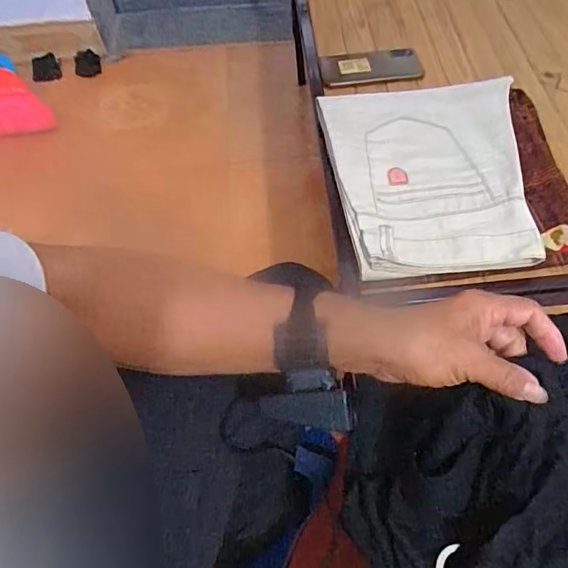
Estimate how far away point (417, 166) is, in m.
0.635
